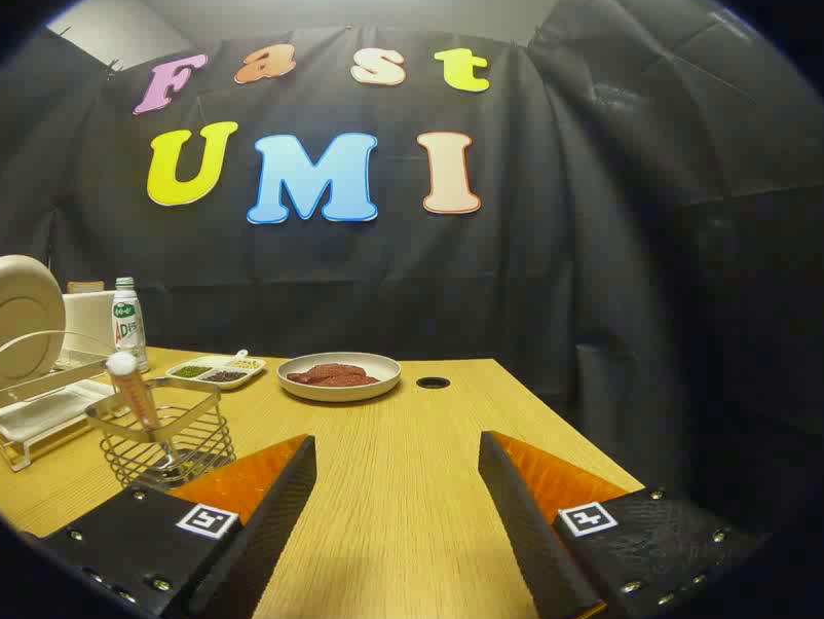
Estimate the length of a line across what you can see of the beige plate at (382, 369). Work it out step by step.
Real size ~ 20.3 cm
Opposite edges: (277, 376), (400, 376)
Apparent size = 400 - 277 = 123 px
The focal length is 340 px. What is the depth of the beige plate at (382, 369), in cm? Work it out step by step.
Distance from the camera = focal length * real size / apparent size = 340 * 20.3 / 123 = 56.1 cm
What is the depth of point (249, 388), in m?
0.485
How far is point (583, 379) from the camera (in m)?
0.755
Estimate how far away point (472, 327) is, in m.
0.871
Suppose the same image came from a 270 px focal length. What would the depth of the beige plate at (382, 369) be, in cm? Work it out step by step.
Distance from the camera = focal length * real size / apparent size = 270 * 20.3 / 123 = 44.6 cm
